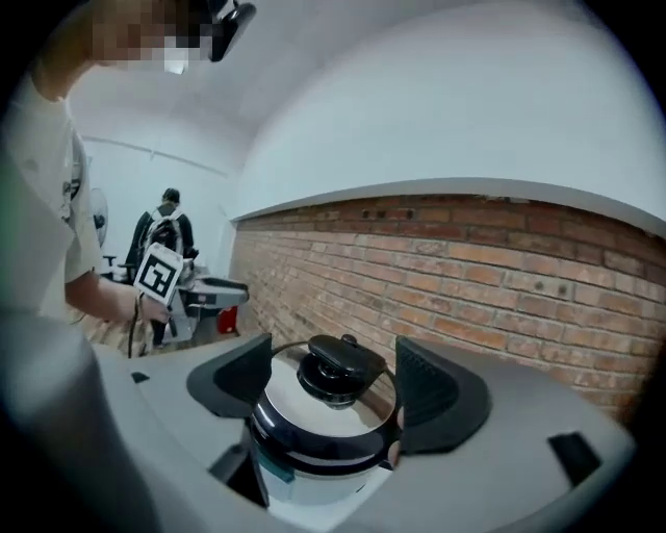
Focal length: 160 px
1. Where along the depth axis is pixel (433, 188), counting from the camera?
about 41.2 cm
2. Camera distance of pixel (266, 153)?
about 141.6 cm
3. Could you work out the distance between pixel (459, 208) and pixel (387, 278)?
about 34.3 cm
4. Judge whether pixel (387, 278) lies more than 90 cm away from the camera.
no
